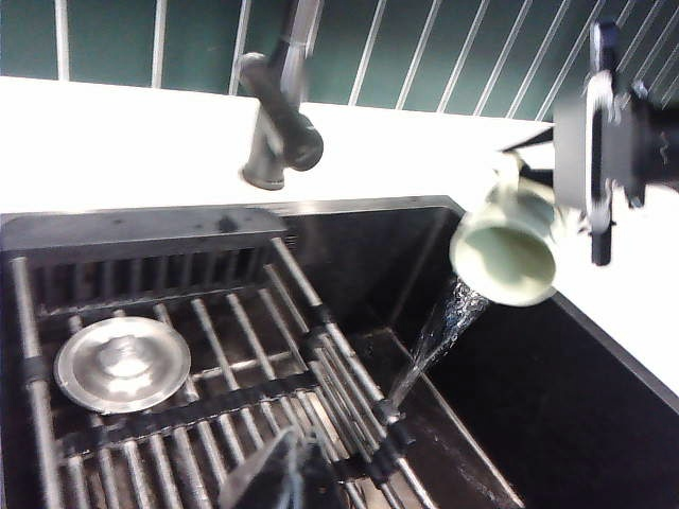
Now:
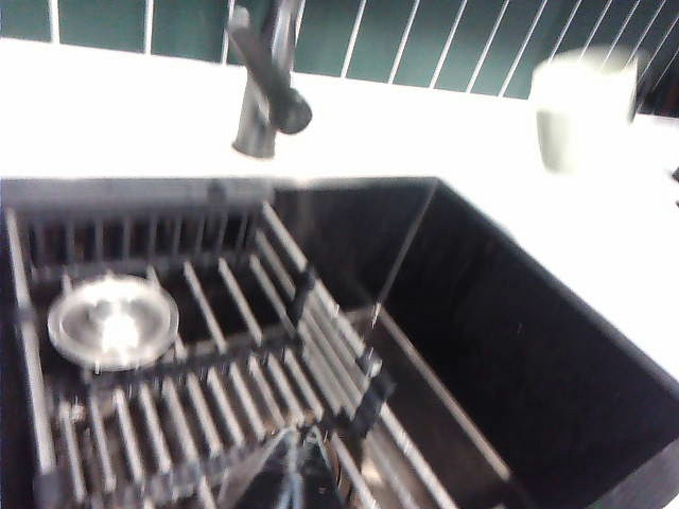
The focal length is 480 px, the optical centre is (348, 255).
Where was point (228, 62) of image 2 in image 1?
[238, 94]
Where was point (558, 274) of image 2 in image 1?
[573, 303]
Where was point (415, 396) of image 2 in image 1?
[428, 427]
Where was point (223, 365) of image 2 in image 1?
[235, 407]
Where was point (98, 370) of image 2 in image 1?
[107, 413]
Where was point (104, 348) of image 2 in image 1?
[113, 391]
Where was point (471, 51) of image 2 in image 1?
[480, 76]
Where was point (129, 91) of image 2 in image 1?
[139, 125]
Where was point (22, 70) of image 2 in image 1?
[32, 106]
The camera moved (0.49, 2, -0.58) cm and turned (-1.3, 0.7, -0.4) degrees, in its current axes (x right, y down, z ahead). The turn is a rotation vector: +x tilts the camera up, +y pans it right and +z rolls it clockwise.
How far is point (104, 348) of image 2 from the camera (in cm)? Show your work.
In image 1: (113, 391)
Lens distortion: small
With the camera's turn undone = (113, 391) rotated by (1.3, -0.7, 0.4) degrees = (106, 378)
Parallax in y = 378 - 348 = 30 px
Pixels from centre = 378 - 255 = 123 px
Depth = (focal length · move down - pixels from centre · move ahead) / parallax = (480 · 2 - 123 · (-0.58)) / 30 = (960 - (-71.34)) / 30 = 1031.34 / 30 = 34.4 cm
